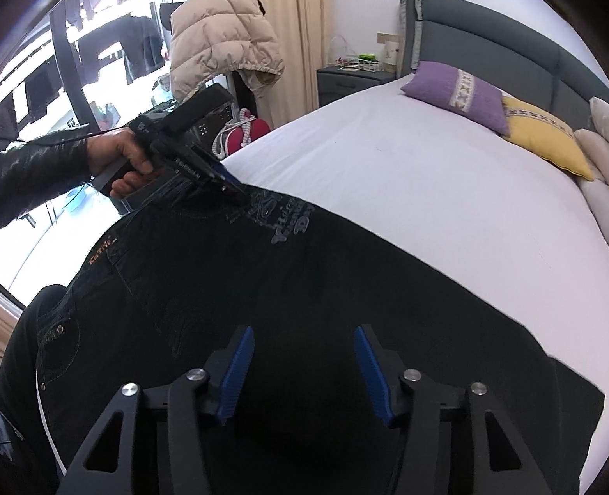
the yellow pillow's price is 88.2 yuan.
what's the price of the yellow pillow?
the yellow pillow's price is 88.2 yuan.

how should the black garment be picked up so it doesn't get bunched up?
grip an edge and lift slowly

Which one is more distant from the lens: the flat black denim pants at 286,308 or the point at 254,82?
point at 254,82

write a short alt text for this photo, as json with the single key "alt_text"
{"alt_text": "a black garment spread out on a bed in a bedroom, with gripper jaws in the foreground"}

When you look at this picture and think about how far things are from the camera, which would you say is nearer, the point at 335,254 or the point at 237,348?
point at 237,348

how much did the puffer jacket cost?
can't tell from the photo

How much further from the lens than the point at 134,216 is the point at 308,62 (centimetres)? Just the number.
93.5

